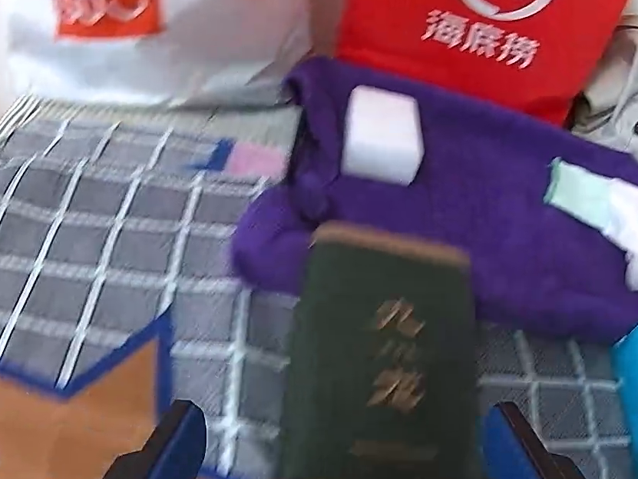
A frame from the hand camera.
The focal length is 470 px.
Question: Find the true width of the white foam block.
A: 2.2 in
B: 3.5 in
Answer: A

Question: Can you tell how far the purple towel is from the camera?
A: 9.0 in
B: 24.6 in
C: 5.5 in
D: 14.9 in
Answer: D

